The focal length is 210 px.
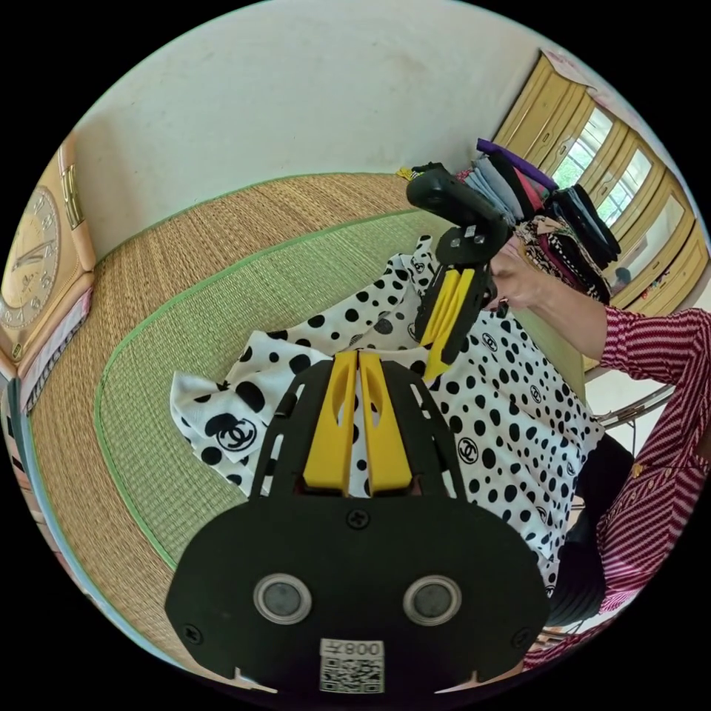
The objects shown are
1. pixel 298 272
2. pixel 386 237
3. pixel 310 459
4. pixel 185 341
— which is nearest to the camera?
pixel 310 459

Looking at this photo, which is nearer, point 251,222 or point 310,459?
point 310,459

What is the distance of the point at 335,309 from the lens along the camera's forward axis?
26.9 centimetres

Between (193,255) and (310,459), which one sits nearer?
(310,459)

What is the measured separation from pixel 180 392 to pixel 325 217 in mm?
416

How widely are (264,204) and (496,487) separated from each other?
67.0 centimetres

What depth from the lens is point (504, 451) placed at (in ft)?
0.828

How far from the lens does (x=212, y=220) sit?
0.294m

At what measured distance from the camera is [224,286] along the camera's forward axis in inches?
9.73

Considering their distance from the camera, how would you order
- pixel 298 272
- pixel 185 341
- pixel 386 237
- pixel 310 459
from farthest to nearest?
pixel 386 237 → pixel 298 272 → pixel 185 341 → pixel 310 459

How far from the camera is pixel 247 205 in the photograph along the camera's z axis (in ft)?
1.096

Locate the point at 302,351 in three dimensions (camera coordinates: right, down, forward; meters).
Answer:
(-0.061, -0.011, 0.217)

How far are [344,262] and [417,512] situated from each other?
34.8 centimetres

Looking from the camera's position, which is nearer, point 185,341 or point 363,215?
point 185,341

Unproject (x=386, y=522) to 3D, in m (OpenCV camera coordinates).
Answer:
(0.007, 0.043, 0.046)

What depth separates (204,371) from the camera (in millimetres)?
200

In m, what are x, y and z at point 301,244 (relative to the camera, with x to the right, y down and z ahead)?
(-0.101, -0.202, 0.319)

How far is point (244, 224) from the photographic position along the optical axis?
1.013 feet

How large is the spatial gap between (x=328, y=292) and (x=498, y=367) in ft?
1.026

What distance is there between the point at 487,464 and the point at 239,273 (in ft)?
1.479

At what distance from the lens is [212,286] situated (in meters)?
0.243

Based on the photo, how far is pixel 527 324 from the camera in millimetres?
414

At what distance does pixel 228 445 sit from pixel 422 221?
25.09 inches
